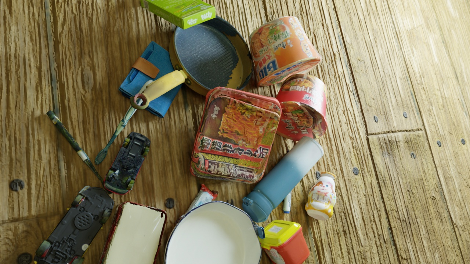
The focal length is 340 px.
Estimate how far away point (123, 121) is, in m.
0.630
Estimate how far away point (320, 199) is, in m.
0.753
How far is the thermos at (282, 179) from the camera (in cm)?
73.7
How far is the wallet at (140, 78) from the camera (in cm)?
69.7
